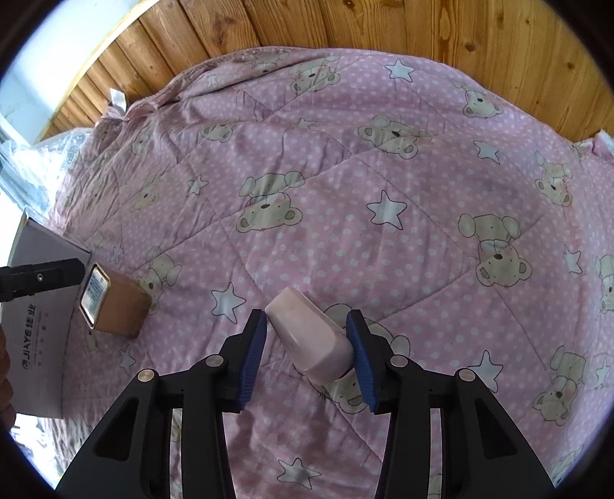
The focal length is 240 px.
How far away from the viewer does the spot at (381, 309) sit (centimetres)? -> 13.2 centimetres
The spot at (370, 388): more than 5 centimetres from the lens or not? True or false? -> true
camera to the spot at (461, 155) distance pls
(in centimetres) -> 15.3 centimetres
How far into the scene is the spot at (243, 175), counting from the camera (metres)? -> 0.199 metres
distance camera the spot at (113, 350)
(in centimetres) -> 16.6 centimetres
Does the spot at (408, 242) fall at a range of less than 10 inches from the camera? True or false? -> true
